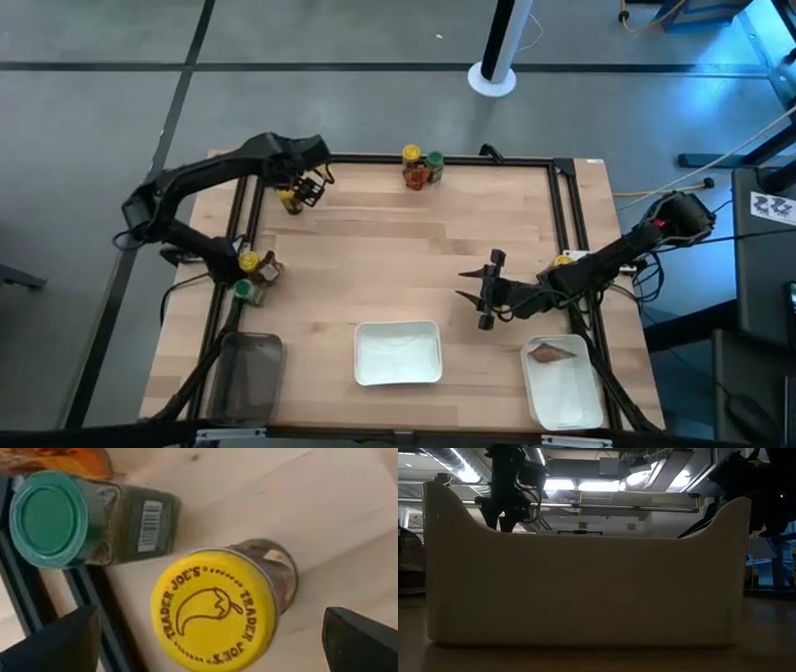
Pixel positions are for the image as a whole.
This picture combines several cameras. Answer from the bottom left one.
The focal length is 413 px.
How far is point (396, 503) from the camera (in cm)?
22.3
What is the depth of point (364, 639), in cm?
8.5
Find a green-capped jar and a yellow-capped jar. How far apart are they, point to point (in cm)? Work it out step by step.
Green-capped jar: at (53, 521), depth: about 18.2 cm
Yellow-capped jar: at (216, 612), depth: about 15.5 cm
Gap in the image plane: about 7.7 cm
Depth gap = 18.2 - 15.5 = 2.7 cm
Straight-line distance = sqrt(gap in the image plane^2 + depth gap^2) = sqrt(7.7^2 + 2.7^2) = 8.2 cm
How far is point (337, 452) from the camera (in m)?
0.232
